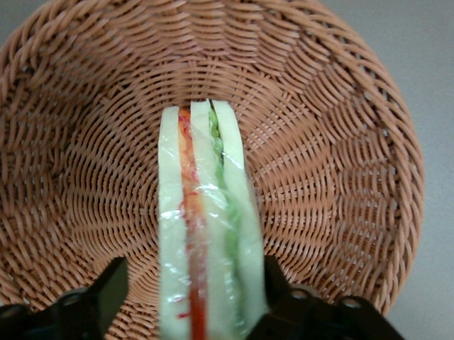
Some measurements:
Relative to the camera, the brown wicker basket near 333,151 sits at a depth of 20cm.
